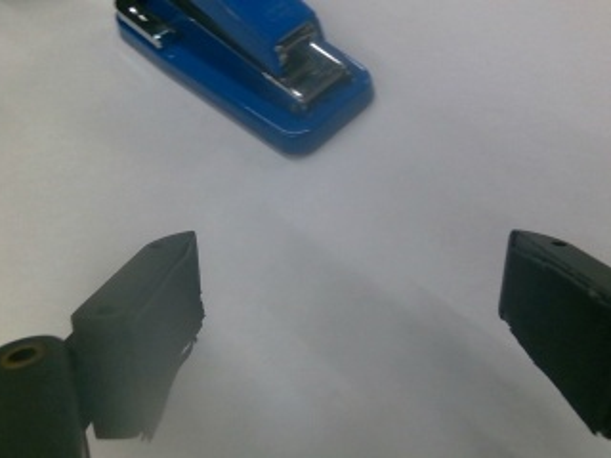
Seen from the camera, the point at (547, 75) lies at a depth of 17.1 cm.
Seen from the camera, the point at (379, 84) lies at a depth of 17.6 cm.
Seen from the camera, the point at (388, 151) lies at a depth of 15.9 cm.
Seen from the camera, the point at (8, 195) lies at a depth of 16.7 cm.
